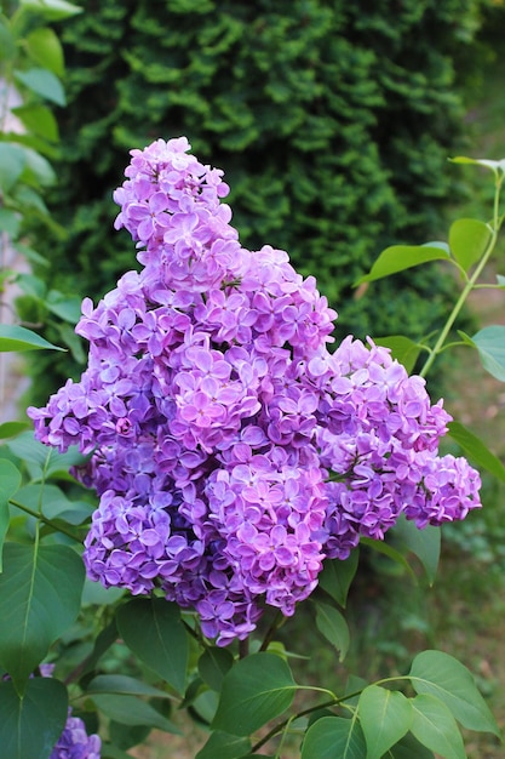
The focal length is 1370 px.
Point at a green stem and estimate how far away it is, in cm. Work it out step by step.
Pixel: (290, 720)
Edge pixels: (252, 747), (339, 698)
Apparent span = sqrt((339 - 252)^2 + (747 - 698)^2) = 100 px
Physical span ≈ 3.9 cm
Depth = focal length * physical span / apparent span = 1370 * 3.9 / 100 = 53.4 cm
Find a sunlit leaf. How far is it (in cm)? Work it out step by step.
Pixel: (156, 637)
Edge pixels: (133, 599), (184, 685)
Apparent span = sqrt((184 - 133)^2 + (685 - 599)^2) = 100 px
Physical span ≈ 3.7 cm
Depth = focal length * physical span / apparent span = 1370 * 3.7 / 100 = 50.7 cm
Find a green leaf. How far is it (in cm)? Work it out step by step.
Pixel: (402, 260)
Edge pixels: (357, 280), (441, 249)
Apparent span = sqrt((441 - 357)^2 + (280 - 249)^2) = 90 px
Physical span ≈ 3.9 cm
Depth = focal length * physical span / apparent span = 1370 * 3.9 / 90 = 59.4 cm
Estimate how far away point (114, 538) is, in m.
0.489
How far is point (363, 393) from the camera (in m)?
0.488
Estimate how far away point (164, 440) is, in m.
0.485
